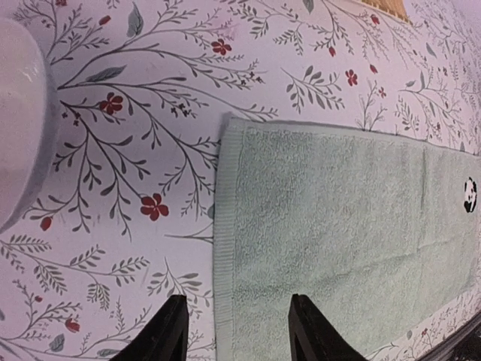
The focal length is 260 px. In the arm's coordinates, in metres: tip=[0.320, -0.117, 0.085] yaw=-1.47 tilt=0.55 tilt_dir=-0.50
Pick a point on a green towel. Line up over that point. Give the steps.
Green towel: at (349, 218)
Going straight down, the gripper lands at: (199, 251)
Error right in the picture ≈ 0.135 m
Error up in the picture ≈ 0.014 m
Picture right, in the arm's axes = (cos(yaw), sin(yaw)) = (cos(-1.47), sin(-1.47)) = (0.101, -0.995)
Picture up, in the arm's axes = (-sin(yaw), cos(yaw)) = (0.995, 0.101)
Move = error right · picture right + error up · picture up = 0.135 · (0.101, -0.995) + 0.014 · (0.995, 0.101) = (0.028, -0.133) m
Goal = tip + move = (0.320, -0.117) + (0.028, -0.133) = (0.348, -0.250) m
Length of the move = √(0.028² + (-0.133)²) = 0.136 m
Lined up before the move (within 0.02 m)? 0.136 ≥ 0.02, so no
